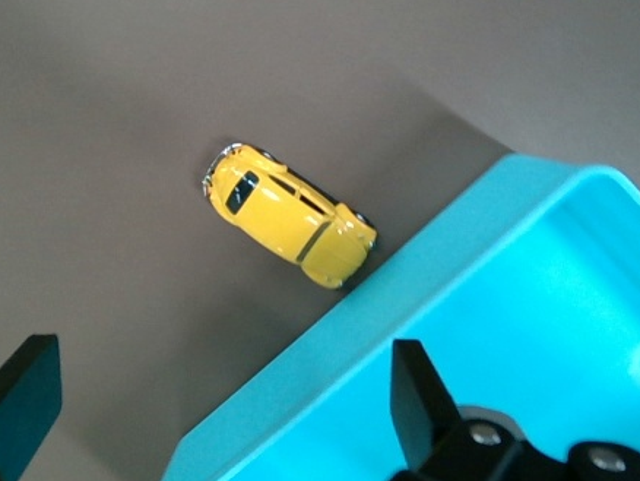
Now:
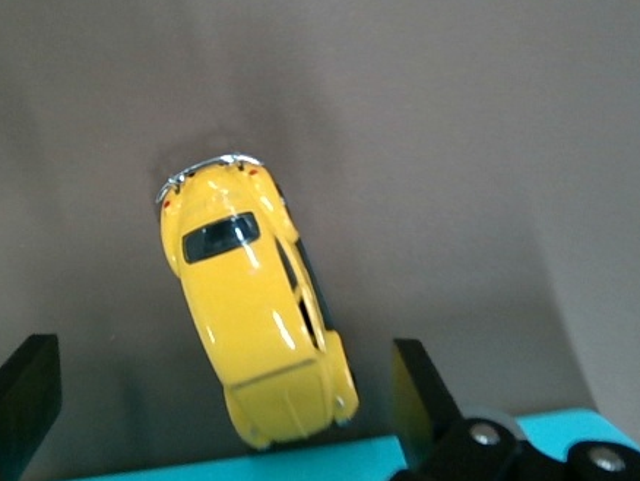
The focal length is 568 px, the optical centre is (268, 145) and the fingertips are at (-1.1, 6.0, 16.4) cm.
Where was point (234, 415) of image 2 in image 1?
[314, 277]
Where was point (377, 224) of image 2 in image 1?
[326, 133]
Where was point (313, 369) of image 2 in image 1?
[332, 226]
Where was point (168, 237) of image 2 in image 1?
[220, 209]
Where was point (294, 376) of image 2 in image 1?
[324, 235]
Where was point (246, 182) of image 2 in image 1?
[239, 157]
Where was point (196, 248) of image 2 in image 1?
[235, 204]
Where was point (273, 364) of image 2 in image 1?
[309, 236]
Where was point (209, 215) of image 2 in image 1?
[231, 184]
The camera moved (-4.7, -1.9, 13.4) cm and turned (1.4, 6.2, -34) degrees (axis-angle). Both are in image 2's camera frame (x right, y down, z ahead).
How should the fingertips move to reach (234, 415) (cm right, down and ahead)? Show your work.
Match in image 1: (314, 277)
Lens distortion: small
Corrected for the turn = (314, 277) rotated by (-1.4, -6.2, 34) degrees = (170, 277)
Parallax in y = 277 − 415 = -138 px
Pixels from centre = 277 − 145 = 132 px
Depth = (focal length × move down − pixels from centre × move ahead) ÷ parallax = (568 × (-1.9) − 132 × 13.4) ÷ (-138) = (-1079.2 − 1768.8) ÷ (-138) = -2848 ÷ (-138) = 20.6 cm
Right of the camera = (x − centre x) × depth ÷ focal length = (234 − 268) × 20.6 ÷ 568 = -1.2 cm
Down from the camera = (y − centre y) × depth ÷ focal length = (415 − 145) × 20.6 ÷ 568 = 9.8 cm
From the fingertips = (right, down, depth) − fingertips = (-1.2, 9.8, 20.6) − (-1.1, 6.0, 16.4) = (-0.1, 3.8, 4.2) cm
Would the fingertips close on that exact spot? no
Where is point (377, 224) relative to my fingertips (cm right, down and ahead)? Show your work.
Match in image 1: (326, 133)
Lens distortion: small
Corrected for the turn = (326, 133) rotated by (-1.4, -6.2, 34) degrees = (261, 163)
Parallax in x = 261 − 377 = -116 px
Pixels from centre = 261 − 268 = -7 px
Depth = (focal length × move right − pixels from centre × move ahead) ÷ parallax = (568 × (-4.7) − (-7) × 13.4) ÷ (-116) = (-2669.6 − (-93.8)) ÷ (-116) = -2575.8 ÷ (-116) = 22.2 cm
Right of the camera = (x − centre x) × depth ÷ focal length = (377 − 268) × 22.2 ÷ 568 = 4.3 cm
Down from the camera = (y − centre y) × depth ÷ focal length = (224 − 145) × 22.2 ÷ 568 = 3.1 cm
From the fingertips = (right, down, depth) − fingertips = (4.3, 3.1, 22.2) − (-1.1, 6.0, 16.4) = (5.4, -2.9, 5.8) cm
Would the fingertips close on that exact spot? no
